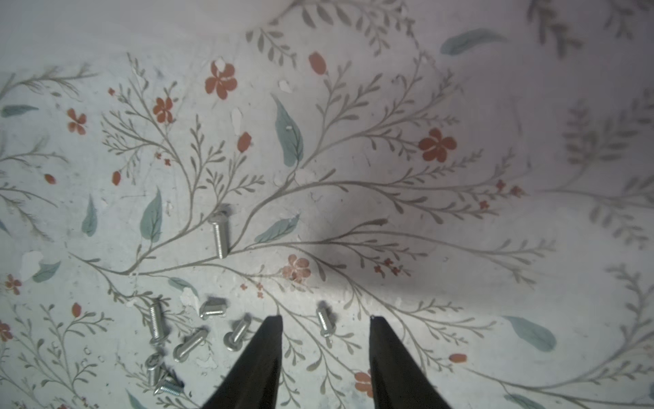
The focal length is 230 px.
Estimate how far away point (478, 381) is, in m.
0.118
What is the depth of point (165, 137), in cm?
12.3
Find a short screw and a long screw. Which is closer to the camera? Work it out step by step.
Short screw: pixel (323, 317), depth ≈ 12.2 cm
Long screw: pixel (157, 331), depth ≈ 14.3 cm
Comparison: 12.2 < 14.3
Closer: short screw
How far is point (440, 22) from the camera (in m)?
0.092
